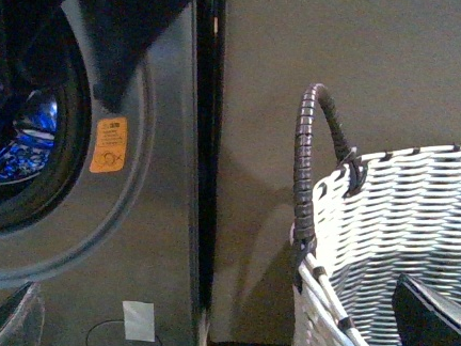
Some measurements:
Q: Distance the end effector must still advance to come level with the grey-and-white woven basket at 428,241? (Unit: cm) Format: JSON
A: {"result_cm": 29.4}
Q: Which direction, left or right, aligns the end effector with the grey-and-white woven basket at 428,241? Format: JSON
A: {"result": "right"}
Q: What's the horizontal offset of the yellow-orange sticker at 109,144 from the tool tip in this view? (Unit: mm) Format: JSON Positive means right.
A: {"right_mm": -78}
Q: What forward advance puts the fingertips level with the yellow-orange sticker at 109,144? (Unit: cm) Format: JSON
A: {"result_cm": 34.5}
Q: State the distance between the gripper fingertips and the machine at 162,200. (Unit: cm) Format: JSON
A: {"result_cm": 38.0}
